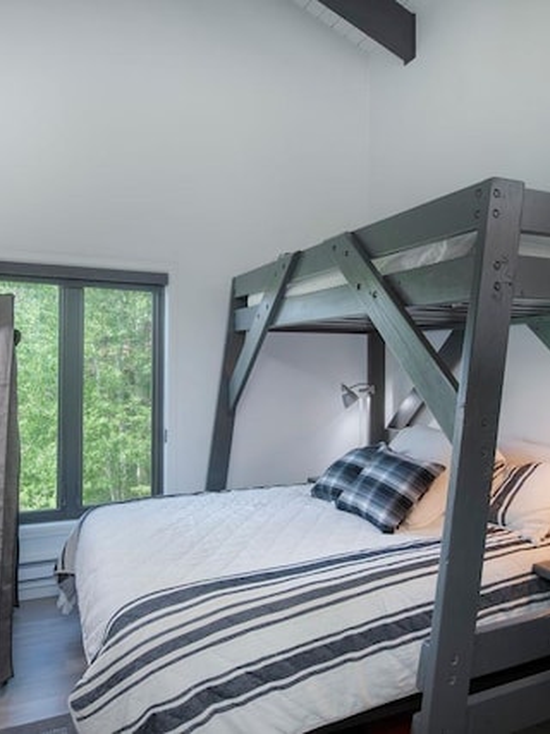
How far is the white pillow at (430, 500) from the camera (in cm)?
256.1
